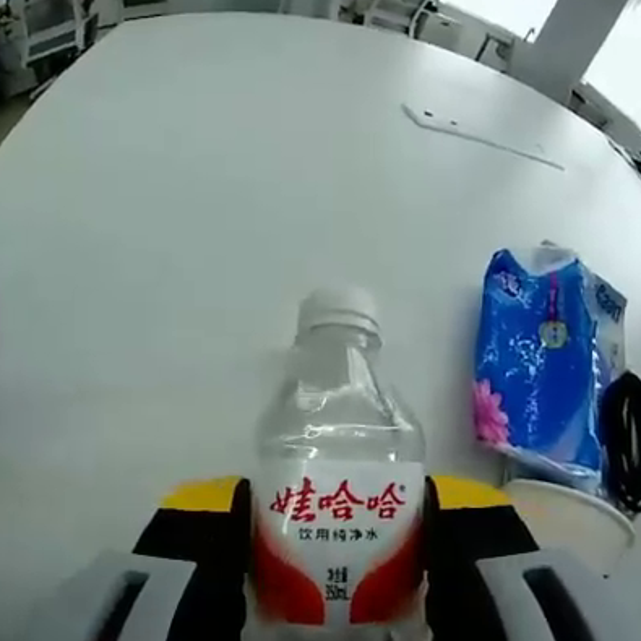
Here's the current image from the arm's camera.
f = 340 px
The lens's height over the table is 141 millimeters.
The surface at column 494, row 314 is 21 millimeters above the table.
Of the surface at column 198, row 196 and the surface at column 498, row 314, the surface at column 198, row 196 is lower.
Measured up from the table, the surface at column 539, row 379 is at 23 millimeters.
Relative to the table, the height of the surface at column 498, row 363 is 20 millimeters.
